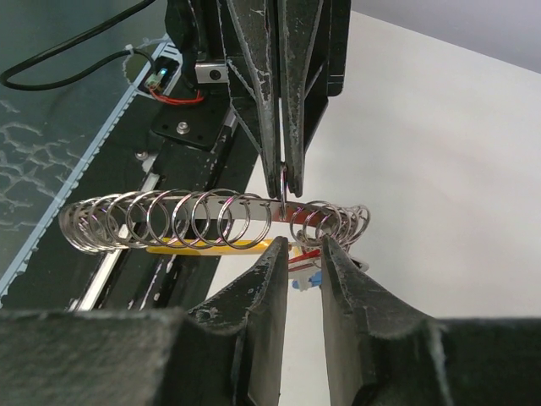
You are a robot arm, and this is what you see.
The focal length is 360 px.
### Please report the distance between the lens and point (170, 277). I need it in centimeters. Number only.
35.0

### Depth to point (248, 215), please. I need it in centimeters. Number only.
14.4

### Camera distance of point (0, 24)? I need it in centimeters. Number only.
46.6

